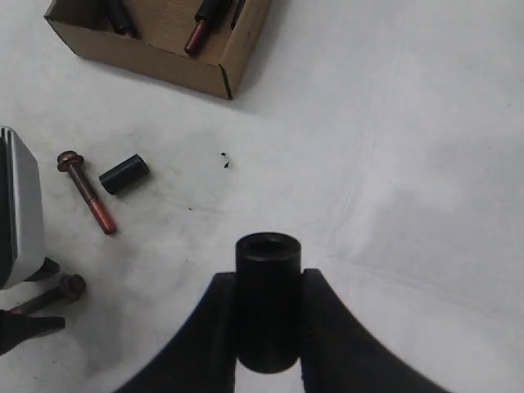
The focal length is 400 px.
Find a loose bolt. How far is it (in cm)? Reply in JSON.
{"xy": [85, 191], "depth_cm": 31.1}
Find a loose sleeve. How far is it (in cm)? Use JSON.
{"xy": [125, 173], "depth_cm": 31.2}
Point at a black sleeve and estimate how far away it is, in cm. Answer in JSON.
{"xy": [268, 327], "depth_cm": 10.2}
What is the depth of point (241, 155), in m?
0.323
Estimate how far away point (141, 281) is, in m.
0.298
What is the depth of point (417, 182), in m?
0.309
